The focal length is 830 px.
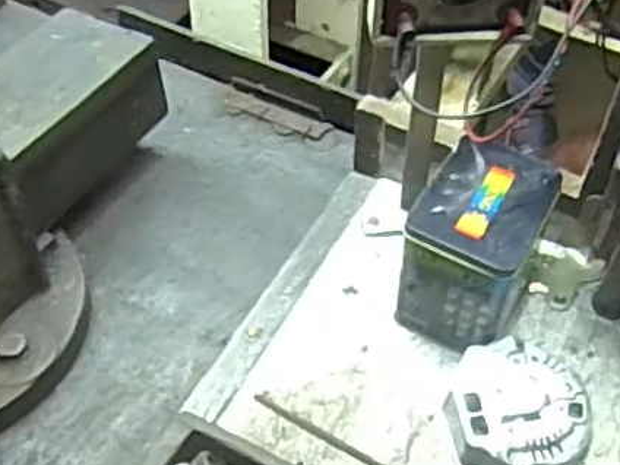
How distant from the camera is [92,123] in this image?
0.750 meters

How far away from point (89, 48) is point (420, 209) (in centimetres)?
34.7

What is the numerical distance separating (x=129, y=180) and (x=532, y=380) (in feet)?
1.541

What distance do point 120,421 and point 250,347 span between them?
12.1 cm

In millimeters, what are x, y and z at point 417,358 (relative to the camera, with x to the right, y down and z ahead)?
(93, 108, 705)

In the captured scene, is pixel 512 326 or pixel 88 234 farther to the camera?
pixel 88 234

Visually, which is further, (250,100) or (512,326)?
(250,100)

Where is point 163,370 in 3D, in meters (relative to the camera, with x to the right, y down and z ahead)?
(-0.125, 0.119, 0.734)

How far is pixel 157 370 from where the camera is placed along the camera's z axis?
0.735 metres

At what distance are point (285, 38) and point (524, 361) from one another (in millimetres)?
895

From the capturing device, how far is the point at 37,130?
70.4 centimetres

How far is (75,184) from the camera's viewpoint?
2.551ft

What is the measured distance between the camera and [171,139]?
0.929 meters

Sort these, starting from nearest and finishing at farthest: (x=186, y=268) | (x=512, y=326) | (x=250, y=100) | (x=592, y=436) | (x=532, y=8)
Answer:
1. (x=532, y=8)
2. (x=592, y=436)
3. (x=512, y=326)
4. (x=186, y=268)
5. (x=250, y=100)

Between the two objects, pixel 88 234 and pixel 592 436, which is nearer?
pixel 592 436

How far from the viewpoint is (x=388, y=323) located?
724mm

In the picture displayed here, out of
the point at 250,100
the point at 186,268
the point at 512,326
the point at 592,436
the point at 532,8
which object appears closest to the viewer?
the point at 532,8

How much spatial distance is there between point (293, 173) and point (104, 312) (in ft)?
0.824

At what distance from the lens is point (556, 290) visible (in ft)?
2.446

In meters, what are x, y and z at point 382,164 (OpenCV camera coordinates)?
(0.073, -0.068, 0.822)

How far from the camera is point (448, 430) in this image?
65.4 centimetres

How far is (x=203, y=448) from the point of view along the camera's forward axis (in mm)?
563

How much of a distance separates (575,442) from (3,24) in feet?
2.710
